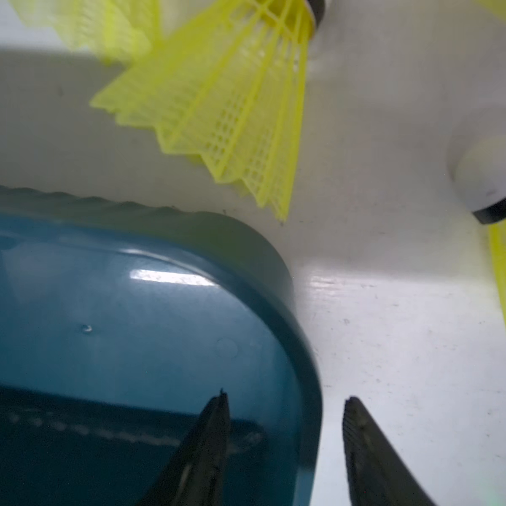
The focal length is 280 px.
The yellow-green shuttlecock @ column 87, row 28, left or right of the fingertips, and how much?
7.1 centimeters to the left
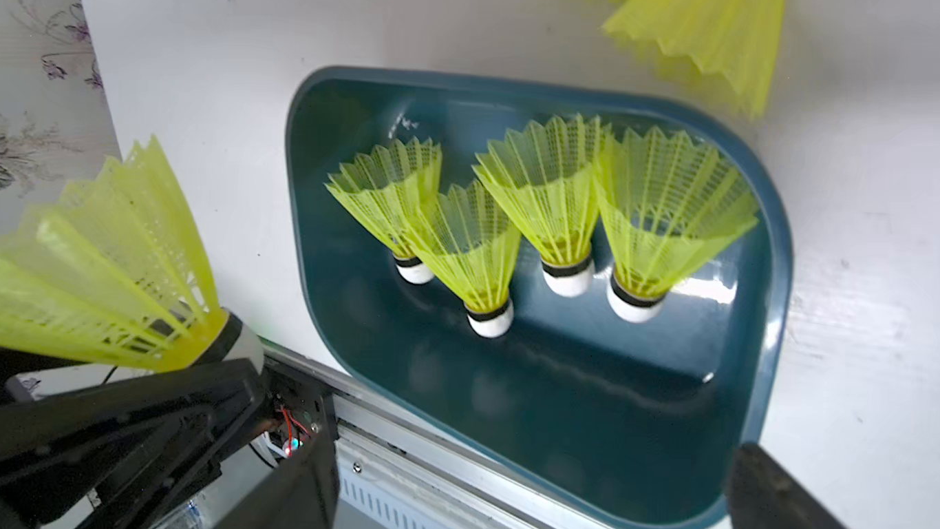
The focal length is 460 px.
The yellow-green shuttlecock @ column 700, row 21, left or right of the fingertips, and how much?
5.6 centimeters to the right
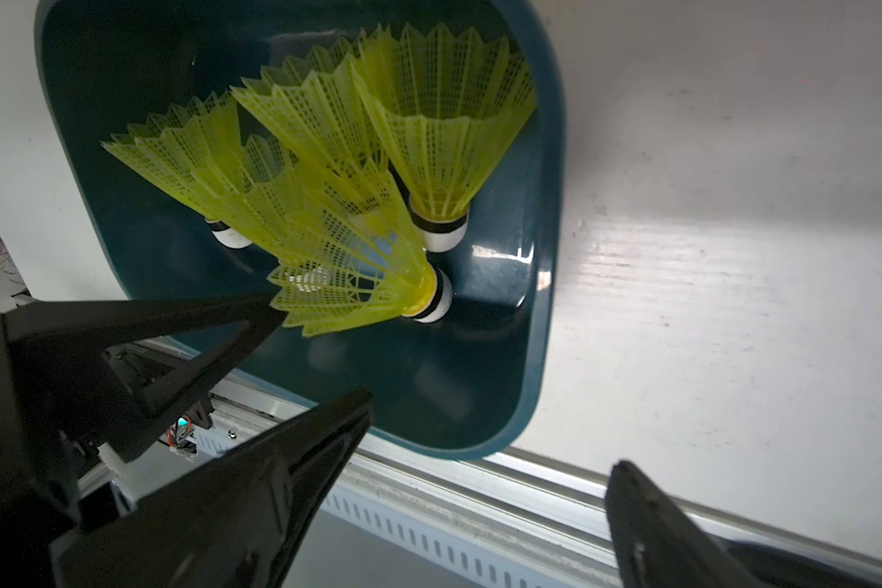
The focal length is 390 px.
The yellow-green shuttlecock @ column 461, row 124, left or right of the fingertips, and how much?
0.7 centimeters to the right
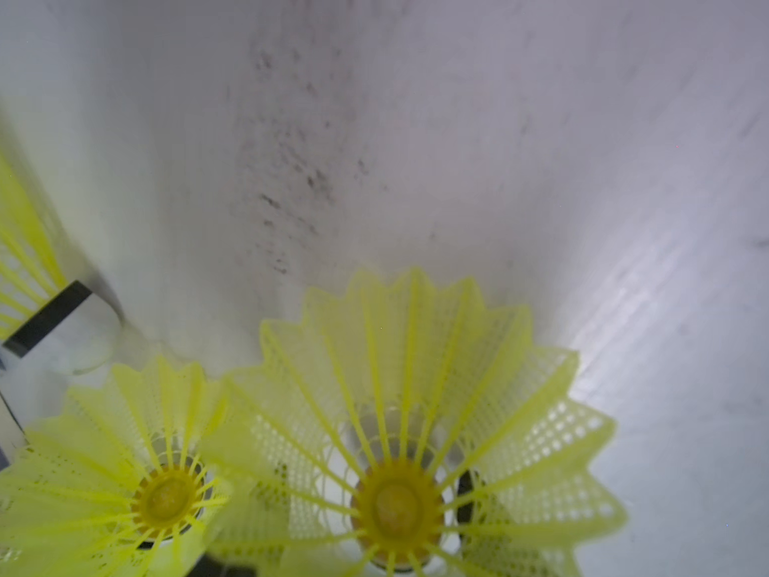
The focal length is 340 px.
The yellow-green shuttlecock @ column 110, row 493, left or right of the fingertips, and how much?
8.7 centimeters to the left
